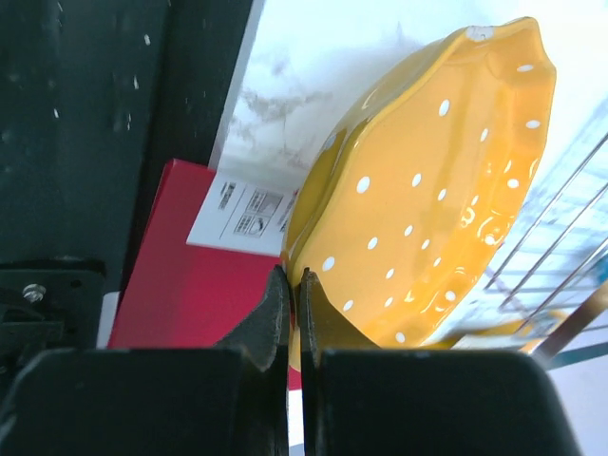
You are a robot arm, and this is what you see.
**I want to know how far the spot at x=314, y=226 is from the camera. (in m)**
Approximately 0.127 m.

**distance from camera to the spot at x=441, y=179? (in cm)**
Estimated at 19.4 cm.

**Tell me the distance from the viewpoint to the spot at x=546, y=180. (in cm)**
Depth: 35.0 cm.

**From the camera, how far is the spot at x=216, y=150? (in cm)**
It's about 20.7 cm away.

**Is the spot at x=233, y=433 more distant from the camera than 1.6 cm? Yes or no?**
Yes.

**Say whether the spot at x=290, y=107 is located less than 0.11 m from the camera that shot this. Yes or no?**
No.

